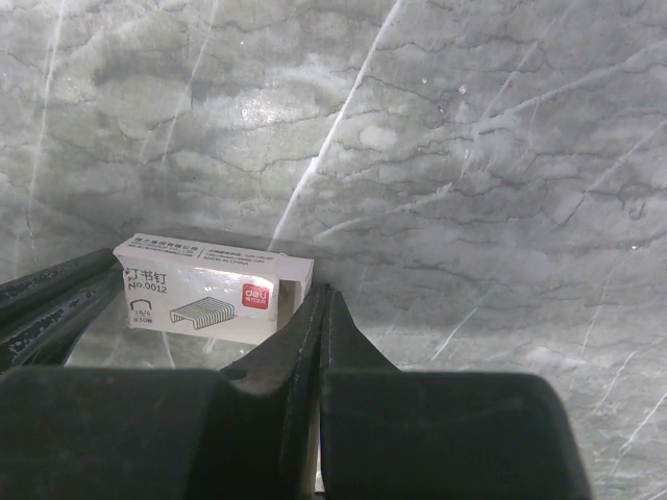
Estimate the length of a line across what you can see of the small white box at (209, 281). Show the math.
Physical size ≈ 3.2 cm
Edge pixels: (202, 336), (215, 245)
Apparent size = sqrt((215 - 202)^2 + (336 - 245)^2) = 92 px
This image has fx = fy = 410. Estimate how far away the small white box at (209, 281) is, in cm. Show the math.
Distance from the camera = focal length * physical size / apparent size = 410 * 3.2 / 92 = 14.3 cm
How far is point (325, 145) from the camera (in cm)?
11.8
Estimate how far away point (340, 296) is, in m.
0.135
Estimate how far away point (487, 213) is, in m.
0.126
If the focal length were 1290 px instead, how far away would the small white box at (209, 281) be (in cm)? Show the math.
Distance from the camera = focal length * physical size / apparent size = 1290 * 3.2 / 92 = 44.9 cm
